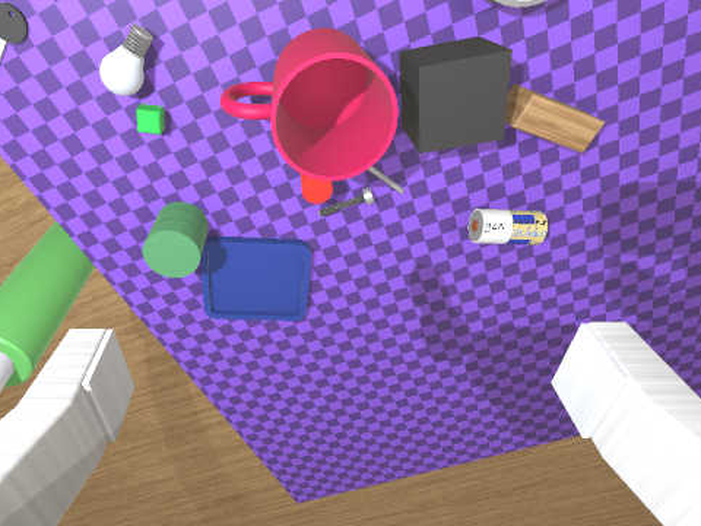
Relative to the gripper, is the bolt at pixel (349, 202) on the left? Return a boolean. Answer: false
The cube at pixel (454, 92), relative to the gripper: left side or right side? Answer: right
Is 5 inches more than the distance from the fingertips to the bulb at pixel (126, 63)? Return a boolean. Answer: false
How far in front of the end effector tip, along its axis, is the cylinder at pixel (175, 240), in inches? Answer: approximately 9.8 inches
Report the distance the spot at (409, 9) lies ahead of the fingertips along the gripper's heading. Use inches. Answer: approximately 12.3 inches
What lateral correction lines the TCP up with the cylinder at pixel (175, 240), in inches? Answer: left: 4.5 inches
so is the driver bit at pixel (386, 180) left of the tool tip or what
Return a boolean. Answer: false
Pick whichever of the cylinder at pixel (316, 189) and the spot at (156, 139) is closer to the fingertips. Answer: the cylinder at pixel (316, 189)
